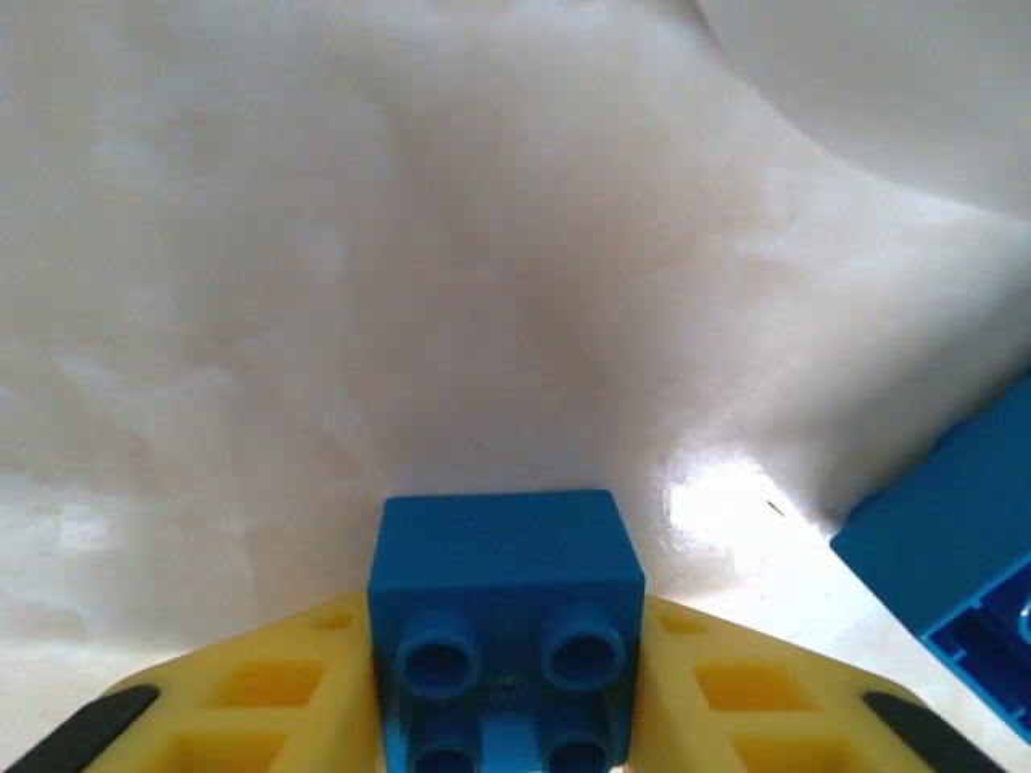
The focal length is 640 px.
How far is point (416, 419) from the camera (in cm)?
8.2
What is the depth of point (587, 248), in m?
0.07
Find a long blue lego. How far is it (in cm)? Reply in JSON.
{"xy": [939, 543], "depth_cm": 7.9}
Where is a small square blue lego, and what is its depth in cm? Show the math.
Position in the image: (506, 596)
Opposite edges: (372, 632), (640, 632)
Apparent size = 640 - 372 = 268 px
Physical size: about 3.1 cm
Depth = focal length * physical size / apparent size = 640 * 3.1 / 268 = 7.4 cm
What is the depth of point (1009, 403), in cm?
8.4
